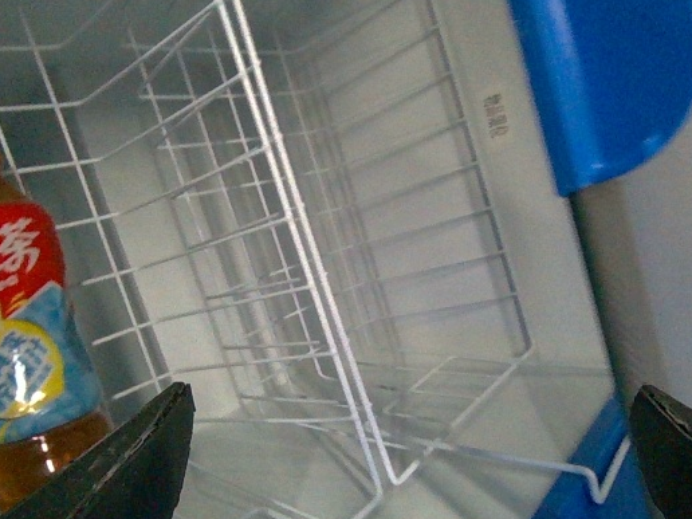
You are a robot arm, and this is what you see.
Query: Range to the drink at (8, 318)?
Result: The camera is 265 mm from the drink at (8, 318).
Query: What's the camera's distance to the spot at pixel (518, 297)?
Result: Close to 465 mm.
Query: Where along the depth axis is the spot at pixel (311, 103), counting from the camera?
Result: 565 mm or so.
Query: depth check: the spot at pixel (393, 173) vs the spot at pixel (436, 476), which is farther
Result: That would be the spot at pixel (393, 173).
Query: what is distance of the spot at pixel (494, 423) to the camera
Result: I'd say 376 mm.
Query: Given the spot at pixel (34, 445) and the spot at pixel (205, 384), return the one closer to the camera.
Result: The closer one is the spot at pixel (34, 445).
